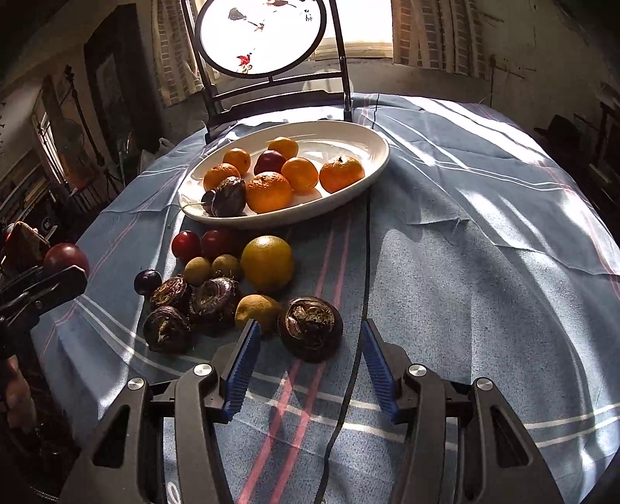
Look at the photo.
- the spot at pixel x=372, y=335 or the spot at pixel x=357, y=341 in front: the spot at pixel x=372, y=335
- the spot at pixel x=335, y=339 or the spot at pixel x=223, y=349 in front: the spot at pixel x=223, y=349
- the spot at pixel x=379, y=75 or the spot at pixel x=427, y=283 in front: the spot at pixel x=427, y=283
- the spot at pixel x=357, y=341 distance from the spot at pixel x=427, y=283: 0.06 m
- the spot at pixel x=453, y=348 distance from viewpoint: 0.12 m
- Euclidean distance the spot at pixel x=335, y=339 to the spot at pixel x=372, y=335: 0.03 m
